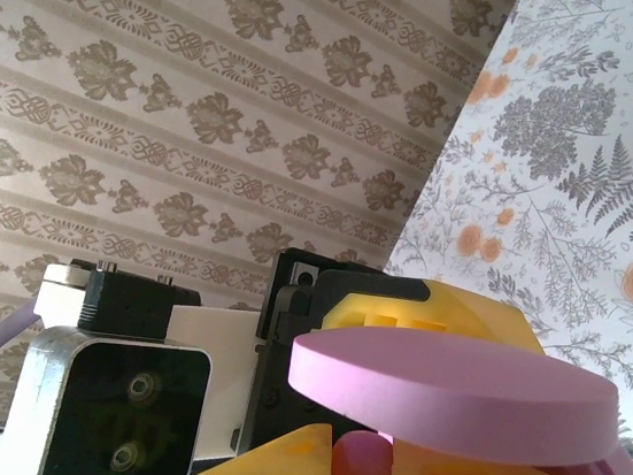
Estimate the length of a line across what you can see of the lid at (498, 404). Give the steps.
Physical span ≈ 5.2 cm
Edge pixels: (292, 354), (616, 433)
Span in the image = √((616 - 292)² + (433 - 354)²) = 333 px
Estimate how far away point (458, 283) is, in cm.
53.1
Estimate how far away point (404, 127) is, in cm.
68.3
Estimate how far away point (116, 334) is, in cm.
12.0
